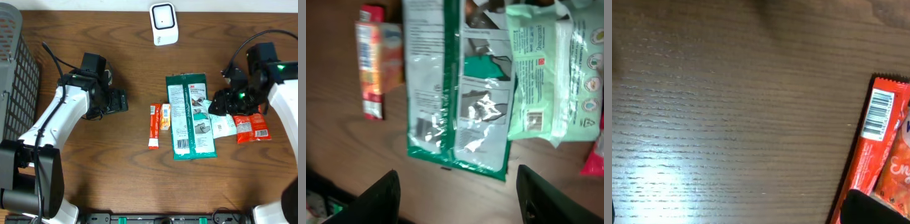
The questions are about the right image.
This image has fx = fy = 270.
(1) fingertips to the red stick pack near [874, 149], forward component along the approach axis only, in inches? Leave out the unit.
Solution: 3.3
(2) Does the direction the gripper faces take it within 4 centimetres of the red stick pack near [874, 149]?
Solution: no
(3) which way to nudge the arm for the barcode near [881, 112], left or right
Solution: right
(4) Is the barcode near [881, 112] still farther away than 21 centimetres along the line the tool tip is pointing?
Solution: no
